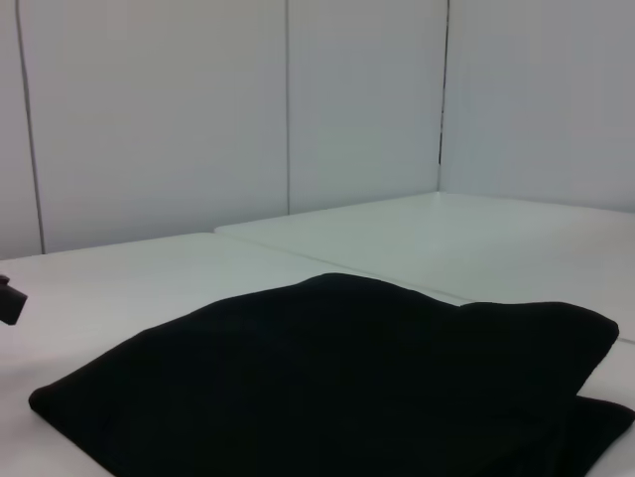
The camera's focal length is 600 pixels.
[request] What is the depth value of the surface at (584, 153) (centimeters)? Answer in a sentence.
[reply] I'd estimate 104.9 centimeters.
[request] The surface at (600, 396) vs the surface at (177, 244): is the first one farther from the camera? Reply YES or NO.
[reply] NO
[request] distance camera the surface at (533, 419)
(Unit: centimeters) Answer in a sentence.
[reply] I'd say 34.7 centimeters.
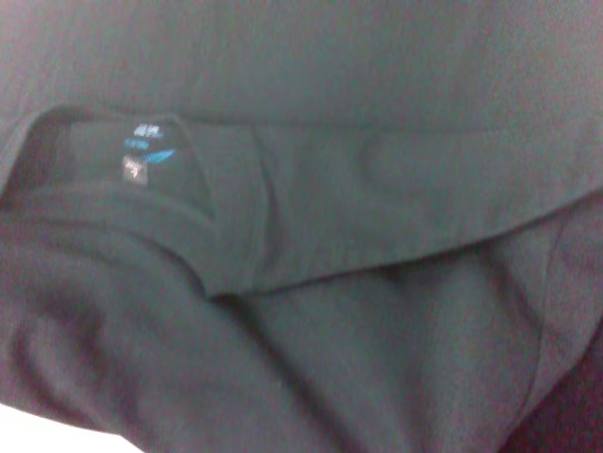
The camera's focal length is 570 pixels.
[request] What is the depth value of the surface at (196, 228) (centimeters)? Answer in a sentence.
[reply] I'd estimate 32.5 centimeters.
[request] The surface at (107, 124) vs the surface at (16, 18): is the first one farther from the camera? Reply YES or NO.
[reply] NO
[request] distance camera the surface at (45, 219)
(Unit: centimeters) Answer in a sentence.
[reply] I'd say 36.4 centimeters.
